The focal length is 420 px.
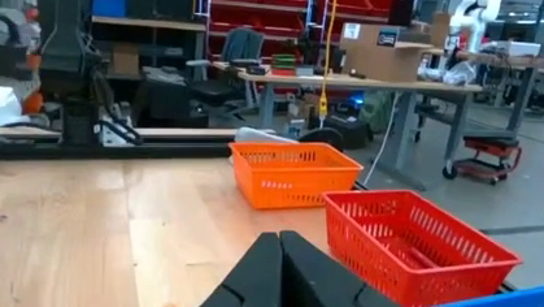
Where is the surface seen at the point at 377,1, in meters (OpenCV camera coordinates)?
(1.131, -1.645, 4.795)

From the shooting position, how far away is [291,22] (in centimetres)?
468.6

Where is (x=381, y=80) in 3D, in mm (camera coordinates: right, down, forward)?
(693, -468, 2811)

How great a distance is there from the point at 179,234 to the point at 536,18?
6072mm

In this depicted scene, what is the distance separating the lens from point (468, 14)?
3.228 metres

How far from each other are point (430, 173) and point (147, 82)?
235.6 cm

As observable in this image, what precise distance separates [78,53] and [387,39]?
2469 millimetres

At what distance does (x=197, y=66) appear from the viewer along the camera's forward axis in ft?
12.231

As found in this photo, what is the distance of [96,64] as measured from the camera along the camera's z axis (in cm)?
59.0

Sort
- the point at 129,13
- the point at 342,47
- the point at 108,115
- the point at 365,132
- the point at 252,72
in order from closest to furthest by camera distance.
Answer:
1. the point at 108,115
2. the point at 252,72
3. the point at 342,47
4. the point at 365,132
5. the point at 129,13

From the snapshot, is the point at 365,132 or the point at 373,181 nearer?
the point at 373,181

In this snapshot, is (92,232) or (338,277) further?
(92,232)

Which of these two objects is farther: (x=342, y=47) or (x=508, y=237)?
(x=342, y=47)

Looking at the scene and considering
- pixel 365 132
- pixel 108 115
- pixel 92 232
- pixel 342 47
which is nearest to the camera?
pixel 92 232

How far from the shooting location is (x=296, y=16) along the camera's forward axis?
467.4cm

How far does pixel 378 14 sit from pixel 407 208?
186.09 inches

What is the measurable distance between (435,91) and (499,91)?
3092mm

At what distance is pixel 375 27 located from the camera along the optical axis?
9.260ft

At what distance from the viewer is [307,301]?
0.247ft

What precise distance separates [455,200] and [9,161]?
9.640ft

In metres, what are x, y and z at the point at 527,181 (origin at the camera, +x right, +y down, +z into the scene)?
(2.071, 0.234, 3.588)

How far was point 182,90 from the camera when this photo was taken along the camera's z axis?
8.866ft

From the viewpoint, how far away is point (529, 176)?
374.3 centimetres
